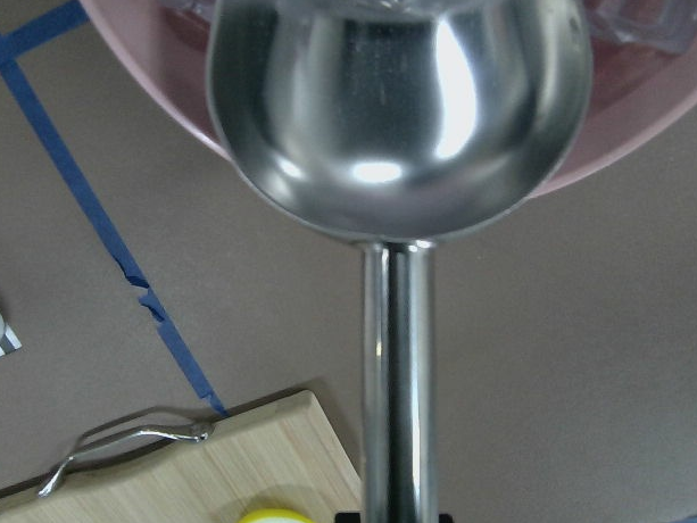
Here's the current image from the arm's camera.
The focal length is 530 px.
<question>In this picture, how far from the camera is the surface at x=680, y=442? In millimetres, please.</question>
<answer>The camera is 306 mm from the surface at x=680, y=442.</answer>
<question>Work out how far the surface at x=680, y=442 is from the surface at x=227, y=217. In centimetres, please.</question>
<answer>I'd say 28.7 cm.</answer>
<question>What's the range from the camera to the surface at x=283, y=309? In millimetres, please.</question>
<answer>It's roughly 280 mm from the lens.</answer>
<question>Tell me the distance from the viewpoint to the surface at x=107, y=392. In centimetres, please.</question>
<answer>About 30.2 cm from the camera.</answer>
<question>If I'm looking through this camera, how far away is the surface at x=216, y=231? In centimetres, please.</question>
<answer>It's 26.4 cm away.</answer>
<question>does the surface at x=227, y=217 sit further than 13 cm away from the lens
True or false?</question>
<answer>true</answer>
